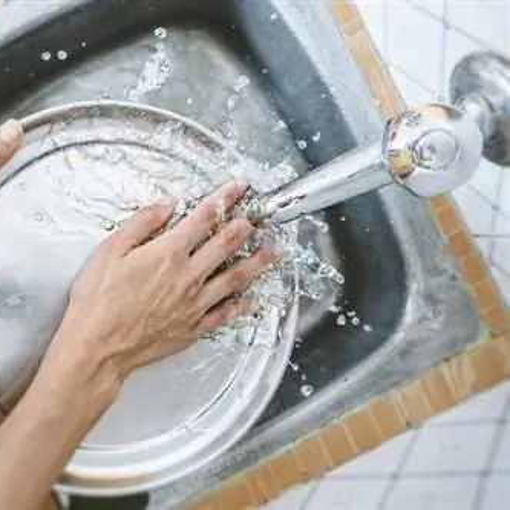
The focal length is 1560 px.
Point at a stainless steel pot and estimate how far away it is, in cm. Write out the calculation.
Pixel: (39, 267)
Edges: (23, 120), (192, 469)
Size in the image = sqrt((192 - 23)^2 + (469 - 120)^2) = 388 px
Physical size: about 28.0 cm
Depth = focal length * physical size / size in the image = 1560 * 28.0 / 388 = 112.6 cm
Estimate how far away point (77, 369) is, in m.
1.050
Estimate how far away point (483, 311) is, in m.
1.165
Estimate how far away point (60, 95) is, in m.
1.200
